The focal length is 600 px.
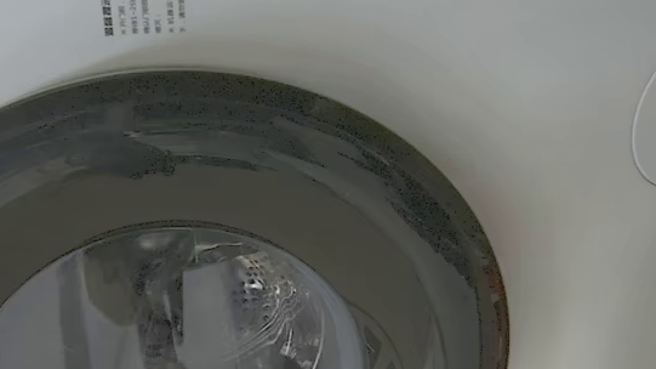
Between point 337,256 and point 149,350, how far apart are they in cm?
15.2

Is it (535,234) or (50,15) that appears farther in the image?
(535,234)

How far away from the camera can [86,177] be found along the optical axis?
32.3cm

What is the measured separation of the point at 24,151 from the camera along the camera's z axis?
0.998 feet

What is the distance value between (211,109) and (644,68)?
11.49 inches

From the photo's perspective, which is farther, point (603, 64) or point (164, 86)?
point (603, 64)

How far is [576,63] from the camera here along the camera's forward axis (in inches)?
17.03

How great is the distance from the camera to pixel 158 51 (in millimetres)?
351

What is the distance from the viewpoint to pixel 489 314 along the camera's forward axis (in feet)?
1.416

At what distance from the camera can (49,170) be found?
31.3 cm

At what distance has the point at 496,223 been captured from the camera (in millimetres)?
458

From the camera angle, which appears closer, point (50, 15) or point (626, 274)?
point (50, 15)

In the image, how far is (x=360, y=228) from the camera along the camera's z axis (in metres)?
0.386

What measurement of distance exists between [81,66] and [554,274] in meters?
0.371

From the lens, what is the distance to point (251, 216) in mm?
366

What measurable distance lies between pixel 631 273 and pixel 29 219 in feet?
1.477

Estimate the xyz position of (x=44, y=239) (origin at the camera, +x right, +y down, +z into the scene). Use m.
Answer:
(-0.166, 0.029, 0.331)

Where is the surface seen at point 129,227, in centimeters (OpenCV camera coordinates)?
(-11.9, 2.3, 35.0)

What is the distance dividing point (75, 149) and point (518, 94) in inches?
10.96

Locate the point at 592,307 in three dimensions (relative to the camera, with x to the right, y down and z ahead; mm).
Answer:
(209, 100, 507)

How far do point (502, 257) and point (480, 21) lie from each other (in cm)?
16.7
